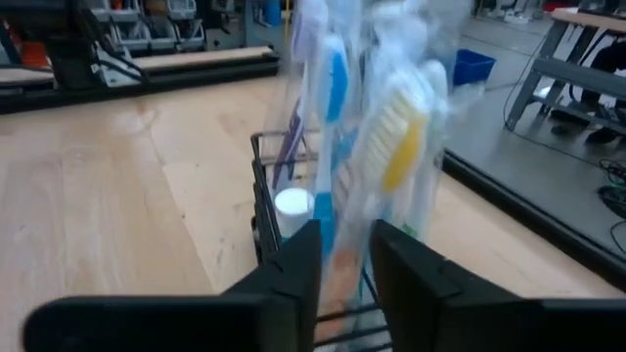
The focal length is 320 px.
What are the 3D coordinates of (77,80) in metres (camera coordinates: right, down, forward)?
(-0.346, -0.141, 0.455)

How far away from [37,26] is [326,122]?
490 mm

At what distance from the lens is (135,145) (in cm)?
38.9

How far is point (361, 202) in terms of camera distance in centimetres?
11.6

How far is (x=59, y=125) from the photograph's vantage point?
1.346 feet

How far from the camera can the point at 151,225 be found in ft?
0.950

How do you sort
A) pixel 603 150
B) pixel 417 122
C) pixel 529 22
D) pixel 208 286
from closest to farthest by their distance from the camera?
pixel 417 122 → pixel 208 286 → pixel 603 150 → pixel 529 22

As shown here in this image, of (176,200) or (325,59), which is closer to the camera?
(325,59)

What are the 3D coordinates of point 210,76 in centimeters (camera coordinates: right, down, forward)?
(-18.1, -17.6, 54.8)

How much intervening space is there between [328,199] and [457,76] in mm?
3336

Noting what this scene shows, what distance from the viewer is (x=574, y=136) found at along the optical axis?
2.430 metres

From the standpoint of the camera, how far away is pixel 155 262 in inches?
10.15

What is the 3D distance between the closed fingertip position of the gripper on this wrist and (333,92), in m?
0.050

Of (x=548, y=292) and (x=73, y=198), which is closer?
(x=548, y=292)

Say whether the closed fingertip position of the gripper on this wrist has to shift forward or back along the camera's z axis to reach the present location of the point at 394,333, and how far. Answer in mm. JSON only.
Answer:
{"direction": "back", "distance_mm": 27}

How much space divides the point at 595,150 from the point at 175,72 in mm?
2861

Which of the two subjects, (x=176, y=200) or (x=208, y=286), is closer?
(x=208, y=286)

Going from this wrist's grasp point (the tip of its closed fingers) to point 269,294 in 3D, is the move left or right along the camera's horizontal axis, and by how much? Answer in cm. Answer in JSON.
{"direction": "left", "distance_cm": 1.9}

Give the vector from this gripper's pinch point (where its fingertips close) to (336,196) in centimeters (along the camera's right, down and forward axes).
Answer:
(-0.1, -1.1, 2.3)

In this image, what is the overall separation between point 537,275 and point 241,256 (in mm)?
261

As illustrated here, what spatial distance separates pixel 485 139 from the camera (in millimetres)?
2275

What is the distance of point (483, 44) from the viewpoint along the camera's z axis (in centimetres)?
440.8

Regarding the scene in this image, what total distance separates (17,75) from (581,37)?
286.9 centimetres

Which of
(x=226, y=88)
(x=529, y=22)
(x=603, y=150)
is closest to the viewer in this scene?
(x=226, y=88)

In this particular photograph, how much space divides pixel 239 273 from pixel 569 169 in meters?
2.487

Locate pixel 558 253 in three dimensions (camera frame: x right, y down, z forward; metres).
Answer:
(0.235, 0.073, 0.299)

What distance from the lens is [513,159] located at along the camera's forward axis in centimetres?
206.9
